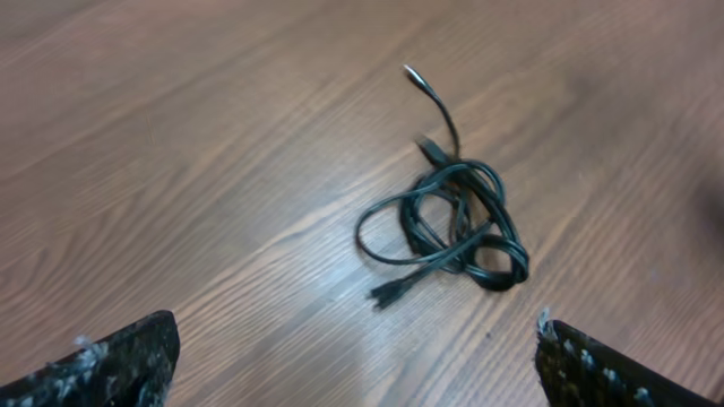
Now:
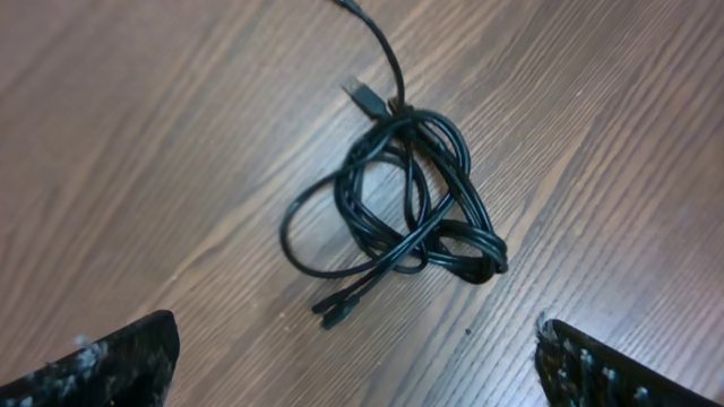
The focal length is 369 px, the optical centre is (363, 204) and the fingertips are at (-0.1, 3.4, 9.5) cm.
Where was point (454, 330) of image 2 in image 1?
[477, 332]
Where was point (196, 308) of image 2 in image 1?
[273, 277]
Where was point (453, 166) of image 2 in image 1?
[493, 200]
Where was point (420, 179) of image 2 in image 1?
[466, 209]
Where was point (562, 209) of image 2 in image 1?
[564, 254]
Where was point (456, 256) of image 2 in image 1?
[486, 270]
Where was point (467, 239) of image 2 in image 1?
[503, 247]
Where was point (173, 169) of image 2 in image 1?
[278, 170]
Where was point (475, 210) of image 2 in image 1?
[509, 230]
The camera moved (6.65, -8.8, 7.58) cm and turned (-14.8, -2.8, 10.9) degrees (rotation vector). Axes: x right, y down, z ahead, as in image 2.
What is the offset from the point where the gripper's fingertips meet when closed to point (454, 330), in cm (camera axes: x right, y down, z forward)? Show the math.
Match in image 1: (477, 332)
Lens distortion: small
Without the rotation = (477, 332) rotated by (14.8, 2.8, -10.9) degrees = (504, 209)
Disparity in y = 209 - 330 = -121 px
Pixels from centre = 209 - 204 = 5 px
Depth = (focal length * move down - pixels from centre * move ahead) / disparity = (369 * (-8.8) - 5 * 7.58) / (-121) = (-3247.2 - 37.9) / (-121) = -3285.1 / (-121) = 27.1 cm
Right of the camera = (x - centre x) * depth / focal length = (454 - 363) * 27.1 / 369 = 6.7 cm
Down from the camera = (y - centre y) * depth / focal length = (330 - 204) * 27.1 / 369 = 9.3 cm
Offset = (right, down, depth) - fingertips = (6.7, 9.3, 27.1) - (-0.1, 3.4, 9.5) = (6.8, 5.9, 17.6) cm
Between the fingers? no
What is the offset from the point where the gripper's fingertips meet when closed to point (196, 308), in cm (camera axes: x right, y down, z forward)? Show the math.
Match in image 1: (273, 277)
Lens distortion: small
Without the rotation = (273, 277) rotated by (14.8, 2.8, -10.9) degrees = (300, 194)
Disparity in y = 194 - 308 = -114 px
Pixels from centre = 194 - 204 = -10 px
Depth = (focal length * move down - pixels from centre * move ahead) / disparity = (369 * (-8.8) - (-10) * 7.58) / (-114) = (-3247.2 - (-75.8)) / (-114) = -3171.4 / (-114) = 27.8 cm
Right of the camera = (x - centre x) * depth / focal length = (196 - 363) * 27.8 / 369 = -12.6 cm
Down from the camera = (y - centre y) * depth / focal length = (308 - 204) * 27.8 / 369 = 7.8 cm
Offset = (right, down, depth) - fingertips = (-12.6, 7.8, 27.8) - (-0.1, 3.4, 9.5) = (-12.5, 4.4, 18.3) cm
Between the fingers? no
